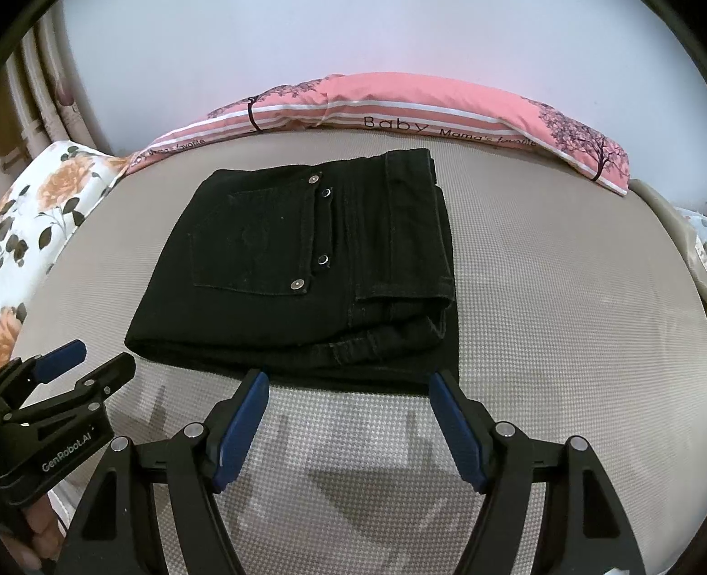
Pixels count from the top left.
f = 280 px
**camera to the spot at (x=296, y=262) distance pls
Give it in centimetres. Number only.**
19.8

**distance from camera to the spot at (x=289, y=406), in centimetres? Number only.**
16.8

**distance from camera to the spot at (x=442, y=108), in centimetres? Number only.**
31.6

